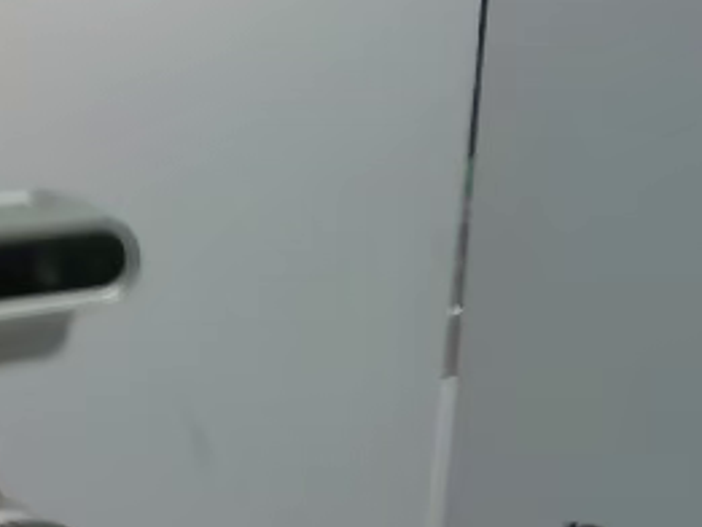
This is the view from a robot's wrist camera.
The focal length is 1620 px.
The real-world distance between the spot at pixel [418, 237] and the spot at pixel [286, 165] is approximately 9.6 cm.
The z-distance from the camera to the spot at pixel [286, 165] is 96.7 cm.
The spot at pixel [665, 393] is at a depth of 83.6 cm.
The spot at pixel [281, 254] and the spot at pixel [458, 291] sit about 12.4 cm from each other.
The distance from the spot at pixel [466, 431] to the spot at pixel [426, 471] is 3.4 cm.
The spot at pixel [281, 254] is at a depth of 95.3 cm.
The camera sees the spot at pixel [418, 237] at a depth of 100.0 cm.
